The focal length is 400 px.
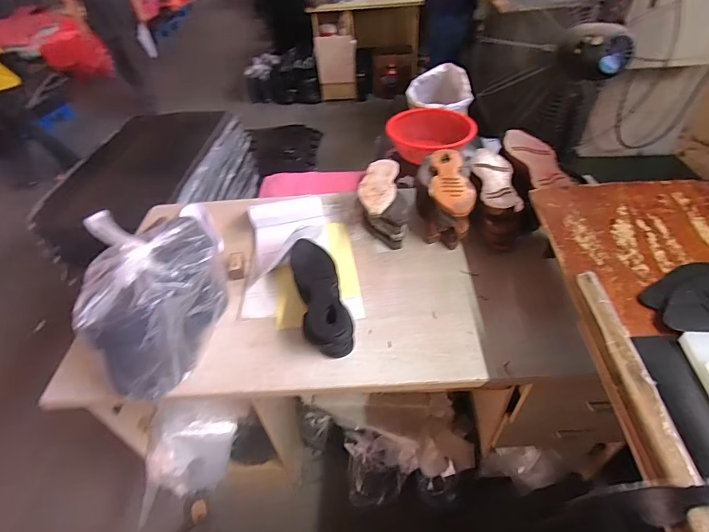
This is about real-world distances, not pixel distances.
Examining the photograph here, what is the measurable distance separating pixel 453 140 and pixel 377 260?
110.7 cm

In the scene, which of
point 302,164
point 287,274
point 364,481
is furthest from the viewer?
point 302,164

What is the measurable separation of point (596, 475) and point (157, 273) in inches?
55.24

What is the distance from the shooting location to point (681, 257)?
70.4cm

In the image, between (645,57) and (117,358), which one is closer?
(117,358)

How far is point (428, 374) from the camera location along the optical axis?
788 millimetres

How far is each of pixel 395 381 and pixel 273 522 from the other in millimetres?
768

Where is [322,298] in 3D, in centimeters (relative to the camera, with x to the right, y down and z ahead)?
(-6.7, 6.9, 83.7)

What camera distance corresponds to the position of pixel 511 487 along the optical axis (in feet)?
3.82

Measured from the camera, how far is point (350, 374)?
2.628 ft

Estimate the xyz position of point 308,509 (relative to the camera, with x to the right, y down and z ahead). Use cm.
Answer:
(-14.0, 73.9, 121.4)

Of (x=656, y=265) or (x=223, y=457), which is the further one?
(x=223, y=457)

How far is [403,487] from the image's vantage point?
119.0cm

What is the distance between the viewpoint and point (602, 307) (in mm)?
623

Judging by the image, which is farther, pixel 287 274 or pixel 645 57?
pixel 645 57

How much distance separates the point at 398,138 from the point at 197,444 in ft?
4.97

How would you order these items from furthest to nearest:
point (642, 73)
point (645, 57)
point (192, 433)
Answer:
1. point (642, 73)
2. point (645, 57)
3. point (192, 433)

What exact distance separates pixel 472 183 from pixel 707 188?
1.525ft

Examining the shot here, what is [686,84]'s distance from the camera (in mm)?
1898

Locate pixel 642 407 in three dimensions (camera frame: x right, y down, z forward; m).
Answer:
(0.372, 0.182, 0.519)

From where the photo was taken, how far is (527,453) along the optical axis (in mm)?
1107

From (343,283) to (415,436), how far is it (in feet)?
1.68

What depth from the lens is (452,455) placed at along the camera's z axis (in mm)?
1130
